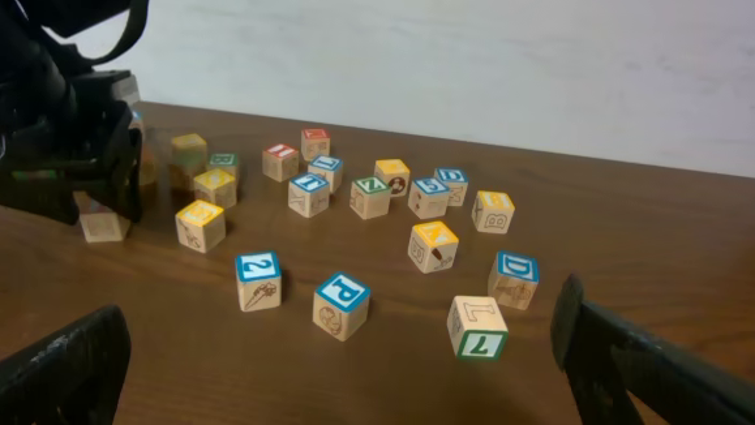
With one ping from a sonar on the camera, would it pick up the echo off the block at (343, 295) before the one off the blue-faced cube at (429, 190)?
yes

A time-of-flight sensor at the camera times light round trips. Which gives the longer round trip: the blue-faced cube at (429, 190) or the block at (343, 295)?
the blue-faced cube

